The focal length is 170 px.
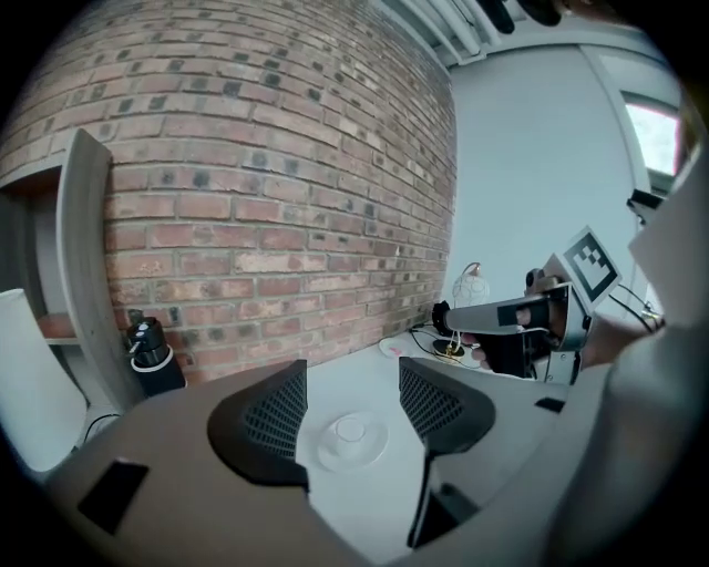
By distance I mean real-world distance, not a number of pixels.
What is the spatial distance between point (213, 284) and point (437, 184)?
969 mm

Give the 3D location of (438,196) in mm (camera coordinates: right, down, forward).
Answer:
(430, -429, 745)

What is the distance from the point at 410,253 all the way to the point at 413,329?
0.417 m

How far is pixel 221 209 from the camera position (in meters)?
0.277

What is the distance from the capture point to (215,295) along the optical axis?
30.7 centimetres

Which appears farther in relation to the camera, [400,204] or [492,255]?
[492,255]

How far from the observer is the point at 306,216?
1.294ft

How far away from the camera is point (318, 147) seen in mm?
361

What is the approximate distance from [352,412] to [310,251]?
434 mm

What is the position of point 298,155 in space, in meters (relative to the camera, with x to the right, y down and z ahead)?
(-0.133, -0.304, 0.339)

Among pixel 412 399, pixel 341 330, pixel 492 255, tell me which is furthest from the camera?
pixel 492 255

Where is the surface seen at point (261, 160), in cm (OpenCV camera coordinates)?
(-20.2, -26.8, 29.6)

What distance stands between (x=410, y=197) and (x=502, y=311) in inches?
24.40

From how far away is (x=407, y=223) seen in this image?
0.637 meters

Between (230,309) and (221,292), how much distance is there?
0.046 meters

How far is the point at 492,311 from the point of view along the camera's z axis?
0.131 metres

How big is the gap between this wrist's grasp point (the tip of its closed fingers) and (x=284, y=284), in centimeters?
34.8

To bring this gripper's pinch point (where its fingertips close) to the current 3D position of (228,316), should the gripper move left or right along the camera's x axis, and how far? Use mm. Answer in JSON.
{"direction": "left", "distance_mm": 299}

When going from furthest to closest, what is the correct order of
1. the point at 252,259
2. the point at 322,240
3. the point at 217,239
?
the point at 322,240 > the point at 252,259 > the point at 217,239

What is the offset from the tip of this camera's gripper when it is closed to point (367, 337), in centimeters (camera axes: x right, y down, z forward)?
(4.7, 17.4, 53.8)

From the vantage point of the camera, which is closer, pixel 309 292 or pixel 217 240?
pixel 217 240

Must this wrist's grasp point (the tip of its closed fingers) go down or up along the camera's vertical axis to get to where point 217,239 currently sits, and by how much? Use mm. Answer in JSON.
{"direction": "up", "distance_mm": 139}

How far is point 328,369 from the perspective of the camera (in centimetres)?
51.5

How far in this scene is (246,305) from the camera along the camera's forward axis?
13.99 inches

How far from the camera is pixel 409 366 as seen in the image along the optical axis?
85 mm

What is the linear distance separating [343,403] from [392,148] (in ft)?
2.727
